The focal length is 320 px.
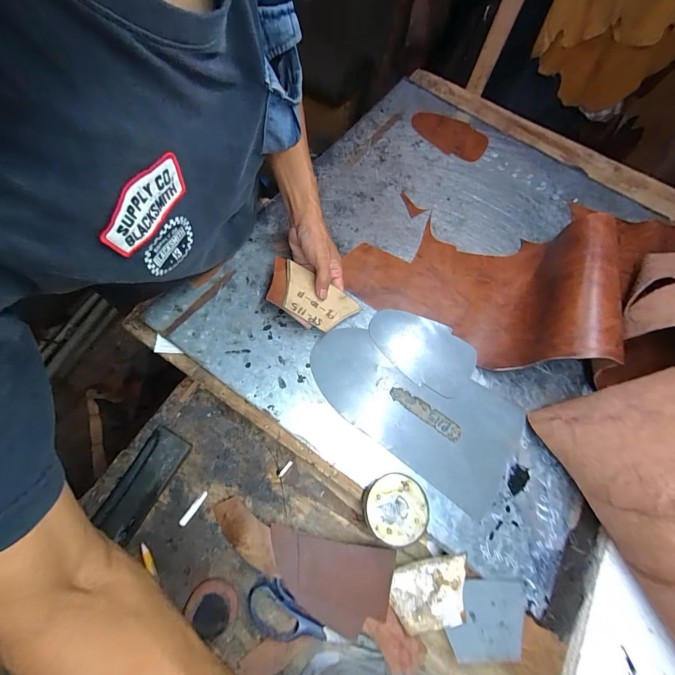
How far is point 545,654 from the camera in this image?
35.7cm

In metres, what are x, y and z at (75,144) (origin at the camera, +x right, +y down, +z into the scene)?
(-0.139, -0.103, 0.170)

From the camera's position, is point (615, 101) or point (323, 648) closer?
point (323, 648)

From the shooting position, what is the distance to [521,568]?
15.23 inches

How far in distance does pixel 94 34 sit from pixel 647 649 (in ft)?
2.279

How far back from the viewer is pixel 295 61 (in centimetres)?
30.2

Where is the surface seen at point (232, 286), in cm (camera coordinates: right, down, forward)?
(-16.0, -7.8, 48.7)

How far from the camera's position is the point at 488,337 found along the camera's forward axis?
0.493m

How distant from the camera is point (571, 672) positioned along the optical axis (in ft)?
1.119

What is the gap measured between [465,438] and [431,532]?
12.6 centimetres

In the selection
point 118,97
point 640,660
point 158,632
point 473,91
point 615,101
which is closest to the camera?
point 118,97

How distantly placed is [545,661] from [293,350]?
465mm

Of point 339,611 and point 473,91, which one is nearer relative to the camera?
point 339,611

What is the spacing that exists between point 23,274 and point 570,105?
1.576m

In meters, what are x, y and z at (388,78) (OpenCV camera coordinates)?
(0.225, -1.147, 1.415)

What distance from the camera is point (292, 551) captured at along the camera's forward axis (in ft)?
1.242

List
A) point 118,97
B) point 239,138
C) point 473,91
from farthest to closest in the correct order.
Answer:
1. point 473,91
2. point 239,138
3. point 118,97

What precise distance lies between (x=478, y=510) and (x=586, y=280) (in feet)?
1.095

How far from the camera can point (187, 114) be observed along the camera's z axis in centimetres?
23.0

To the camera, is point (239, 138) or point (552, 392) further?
point (552, 392)

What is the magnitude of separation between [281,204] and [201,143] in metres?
0.310

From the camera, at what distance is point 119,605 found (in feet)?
0.732

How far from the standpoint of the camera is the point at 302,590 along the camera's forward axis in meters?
0.365
